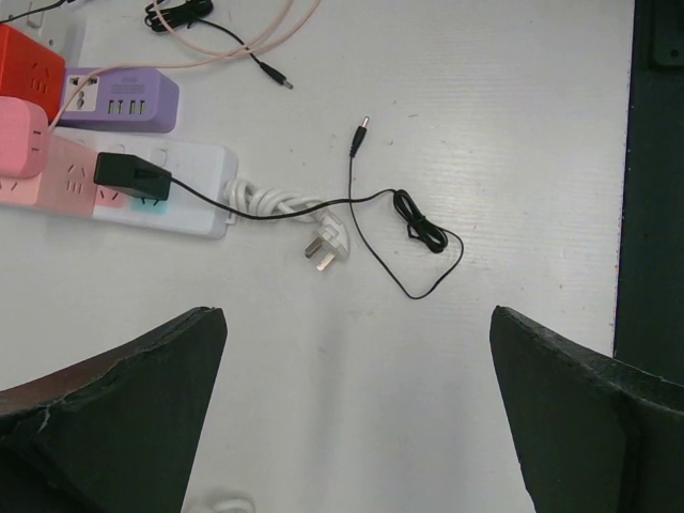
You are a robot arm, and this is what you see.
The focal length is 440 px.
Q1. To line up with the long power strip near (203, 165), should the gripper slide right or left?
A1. left

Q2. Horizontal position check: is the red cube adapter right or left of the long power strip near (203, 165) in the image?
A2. left

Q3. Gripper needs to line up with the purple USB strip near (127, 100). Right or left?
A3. left

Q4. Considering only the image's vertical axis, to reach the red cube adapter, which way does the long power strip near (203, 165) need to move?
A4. up

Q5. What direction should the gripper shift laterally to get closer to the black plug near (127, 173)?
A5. left

